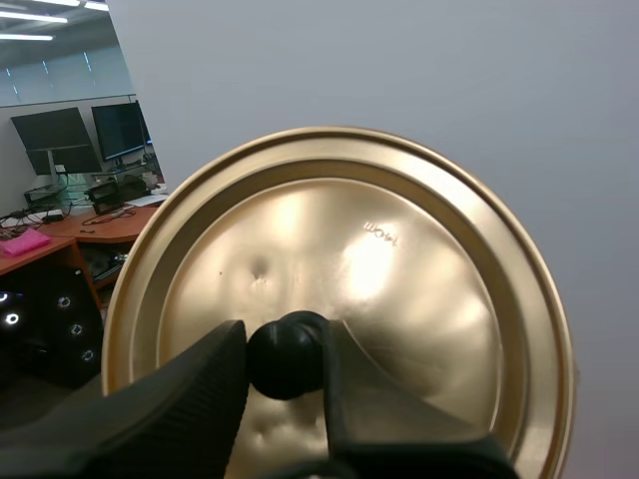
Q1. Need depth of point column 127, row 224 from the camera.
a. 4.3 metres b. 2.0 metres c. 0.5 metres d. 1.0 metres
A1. b

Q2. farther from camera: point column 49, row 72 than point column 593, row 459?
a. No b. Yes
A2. b

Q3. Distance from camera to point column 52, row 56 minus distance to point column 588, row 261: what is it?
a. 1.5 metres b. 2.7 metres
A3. b

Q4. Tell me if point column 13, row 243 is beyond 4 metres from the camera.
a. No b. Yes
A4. a

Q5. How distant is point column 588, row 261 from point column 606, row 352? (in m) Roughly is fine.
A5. 0.1 metres

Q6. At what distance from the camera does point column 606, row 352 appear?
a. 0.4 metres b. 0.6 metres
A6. a

